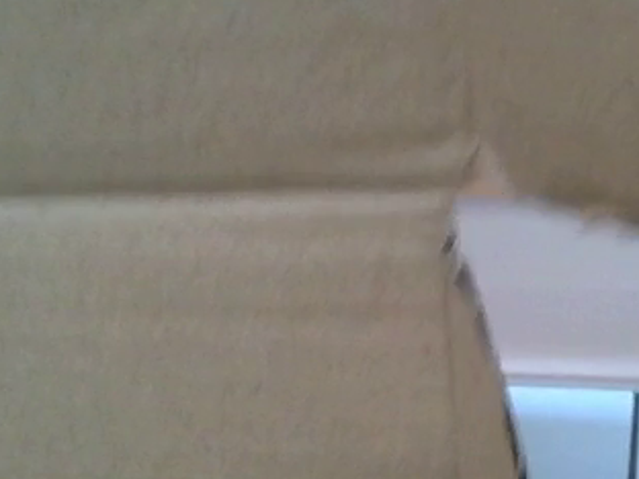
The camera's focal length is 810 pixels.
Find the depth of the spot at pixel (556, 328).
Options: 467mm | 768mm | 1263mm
467mm
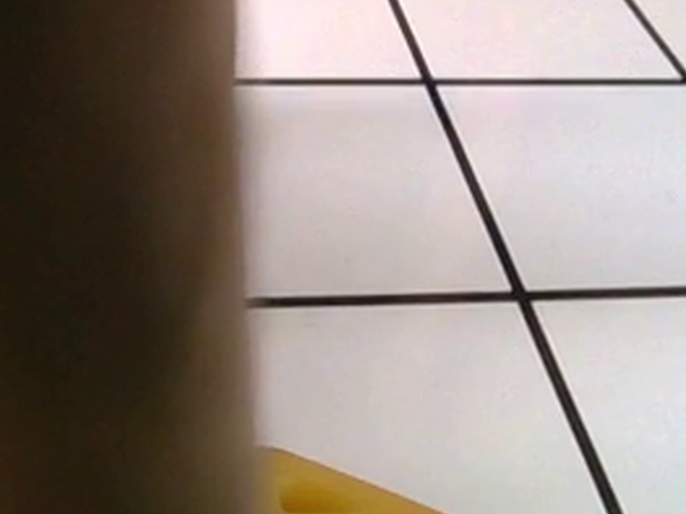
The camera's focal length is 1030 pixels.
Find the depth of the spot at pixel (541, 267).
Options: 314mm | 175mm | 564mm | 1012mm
314mm
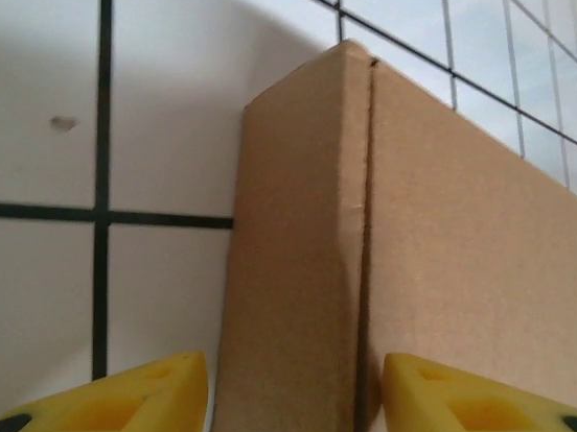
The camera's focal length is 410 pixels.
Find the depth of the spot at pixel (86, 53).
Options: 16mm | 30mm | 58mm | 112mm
112mm
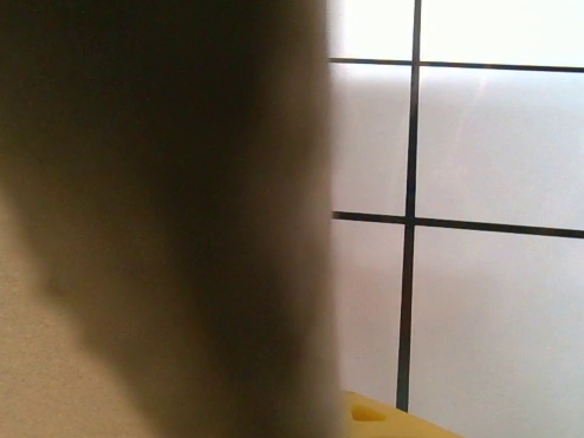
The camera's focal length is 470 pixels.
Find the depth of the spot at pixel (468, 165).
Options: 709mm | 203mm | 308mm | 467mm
203mm
